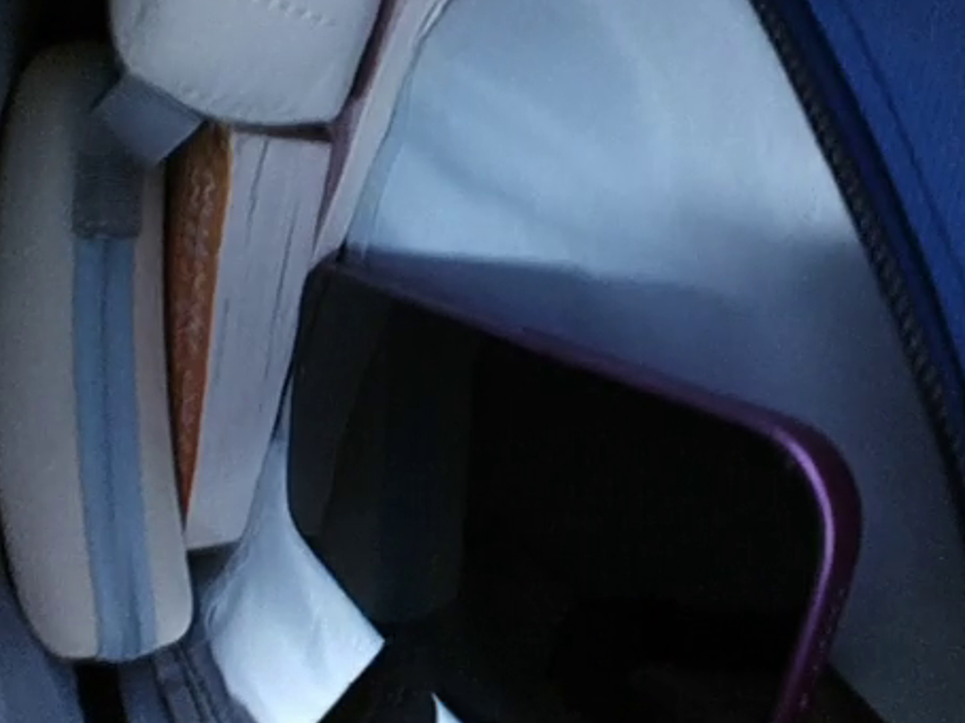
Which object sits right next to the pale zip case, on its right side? A thick book with an orange cover
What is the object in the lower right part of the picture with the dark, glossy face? It looks like a phone or tablet with a black screen and a purple edge.
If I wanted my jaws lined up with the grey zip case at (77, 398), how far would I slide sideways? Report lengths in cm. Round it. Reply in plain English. Probably 13 centimeters to the left.
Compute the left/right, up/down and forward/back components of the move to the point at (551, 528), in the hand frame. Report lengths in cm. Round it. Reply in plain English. 1 centimeter to the left, 1 centimeter up and 2 centimeters forward, relative to the hand.
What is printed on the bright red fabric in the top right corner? The fabric there is blue, not red
